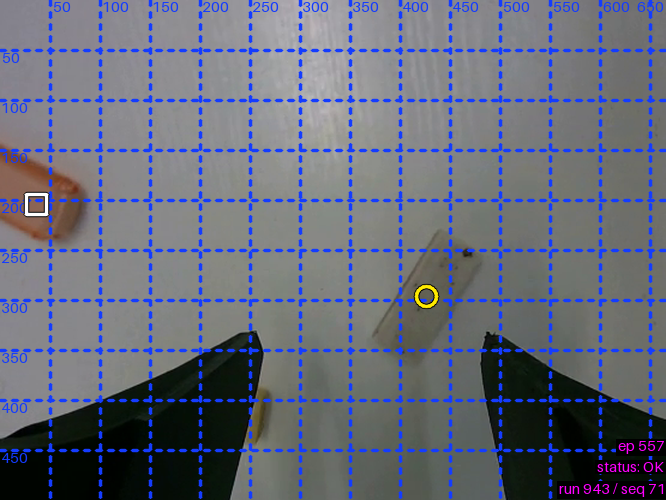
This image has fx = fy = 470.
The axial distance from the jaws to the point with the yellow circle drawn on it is 4.3 cm.
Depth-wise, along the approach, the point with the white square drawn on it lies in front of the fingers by 6.3 cm.
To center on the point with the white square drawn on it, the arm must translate left.
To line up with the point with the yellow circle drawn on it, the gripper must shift right.
